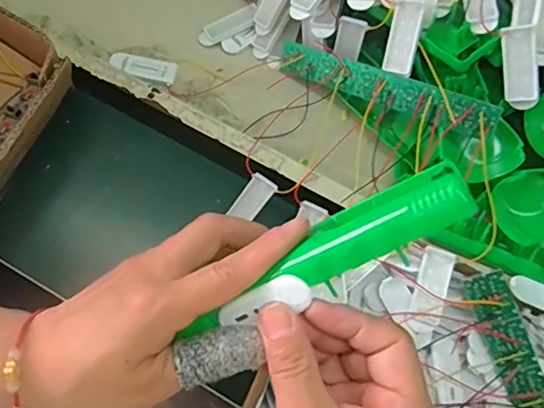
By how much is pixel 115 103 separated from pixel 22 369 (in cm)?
27.9

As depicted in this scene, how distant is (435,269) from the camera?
0.39 metres

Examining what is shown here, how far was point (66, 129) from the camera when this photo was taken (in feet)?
1.44

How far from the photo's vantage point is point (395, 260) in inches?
15.48

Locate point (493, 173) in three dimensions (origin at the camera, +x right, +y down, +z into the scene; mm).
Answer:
(148, -21, 386)

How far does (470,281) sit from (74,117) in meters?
0.33

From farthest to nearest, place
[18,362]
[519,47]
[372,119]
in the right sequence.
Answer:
[372,119] → [519,47] → [18,362]

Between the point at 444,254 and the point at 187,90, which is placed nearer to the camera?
the point at 444,254

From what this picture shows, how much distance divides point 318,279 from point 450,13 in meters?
0.24

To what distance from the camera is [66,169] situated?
0.43 meters

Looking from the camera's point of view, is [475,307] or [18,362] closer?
[18,362]

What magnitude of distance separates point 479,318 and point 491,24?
0.648 feet

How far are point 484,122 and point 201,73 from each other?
22.0 cm

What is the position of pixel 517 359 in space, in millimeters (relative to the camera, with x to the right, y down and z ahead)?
(159, 102, 383)

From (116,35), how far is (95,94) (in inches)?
2.16

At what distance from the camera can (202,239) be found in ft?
0.86

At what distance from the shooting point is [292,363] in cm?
23.3

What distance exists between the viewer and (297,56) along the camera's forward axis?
43.2cm

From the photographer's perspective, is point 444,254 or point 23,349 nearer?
point 23,349

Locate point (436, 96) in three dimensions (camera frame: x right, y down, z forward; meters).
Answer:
(0.111, -0.074, 0.382)

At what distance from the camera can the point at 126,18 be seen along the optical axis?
1.478ft

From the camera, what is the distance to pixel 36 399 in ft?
0.76

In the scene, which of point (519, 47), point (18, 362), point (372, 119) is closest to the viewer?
point (18, 362)
